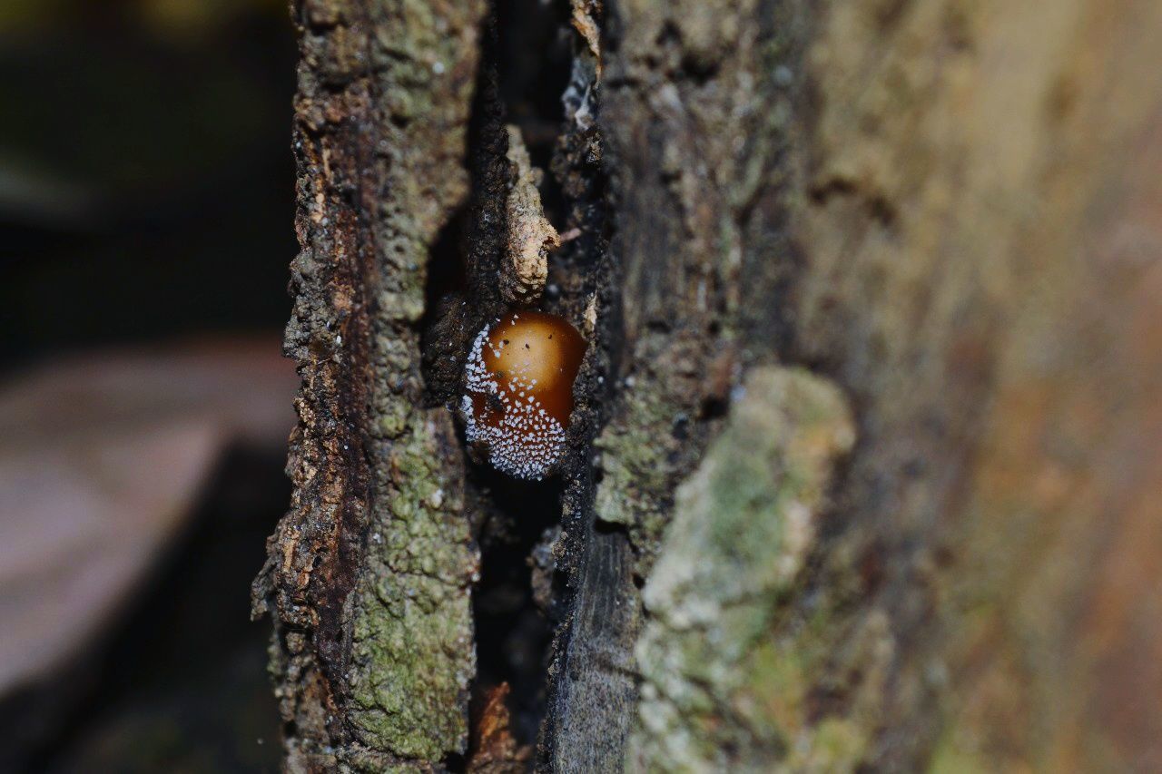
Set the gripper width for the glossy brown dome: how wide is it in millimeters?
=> 6 millimeters
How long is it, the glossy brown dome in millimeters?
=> 10 millimeters
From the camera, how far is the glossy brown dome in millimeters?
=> 76 millimeters
